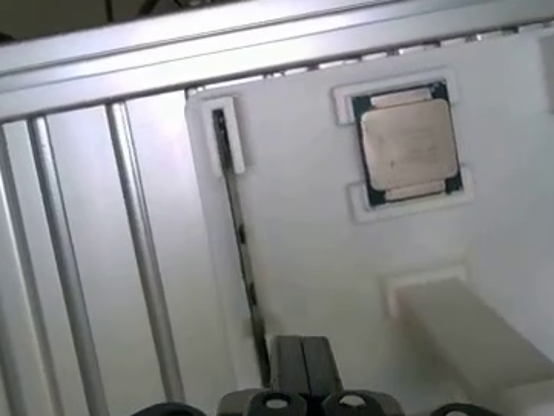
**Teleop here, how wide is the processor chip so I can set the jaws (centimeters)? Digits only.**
4.3

